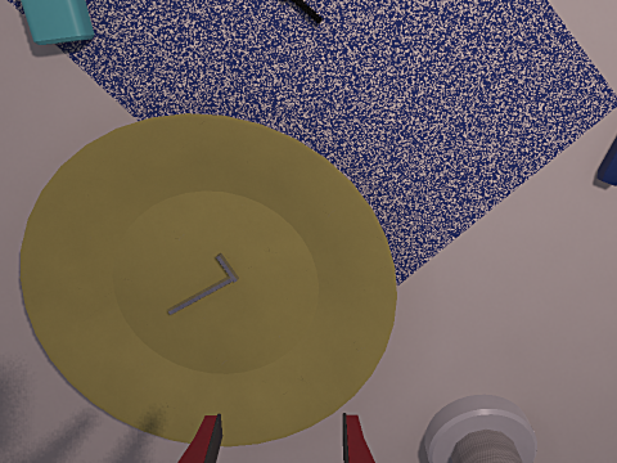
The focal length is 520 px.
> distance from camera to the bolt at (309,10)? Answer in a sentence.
The camera depth at the bolt at (309,10) is 31.4 cm.
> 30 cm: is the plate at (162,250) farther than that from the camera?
Yes.
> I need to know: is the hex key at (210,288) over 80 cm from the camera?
No.
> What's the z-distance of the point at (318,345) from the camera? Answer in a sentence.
From the viewpoint of this photo, the point at (318,345) is 40.0 cm away.
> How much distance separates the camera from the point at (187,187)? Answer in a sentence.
The camera depth at the point at (187,187) is 35.9 cm.
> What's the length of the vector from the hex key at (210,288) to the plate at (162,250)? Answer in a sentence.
The straight-line distance between the hex key at (210,288) and the plate at (162,250) is 4.4 cm.
